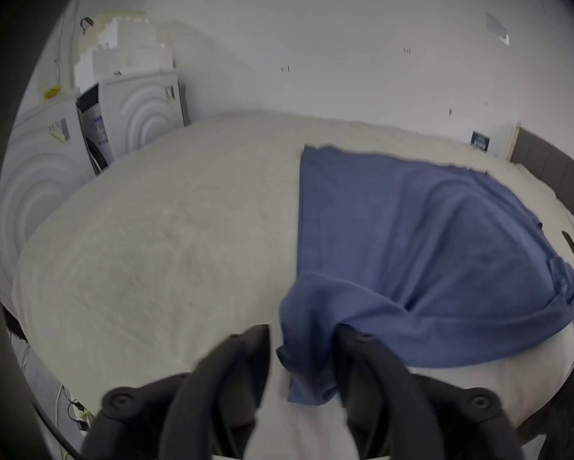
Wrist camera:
Which is farther from the spot the photo was taken from, point <456, 108> or point <234, 161>? point <456, 108>
What depth does the camera see point <335, 116> at? 98.9cm
What's the z-distance of point <433, 85> from the camera? 73.8cm
How far away from the viewer does point <140, 131> sit? 68.0cm
Camera distance of point <433, 160>? 45.1cm
How far does the camera sit from point <228, 148>? 45.7cm
What's the 3D distance point <335, 116> to point <228, 148>? 79.9cm
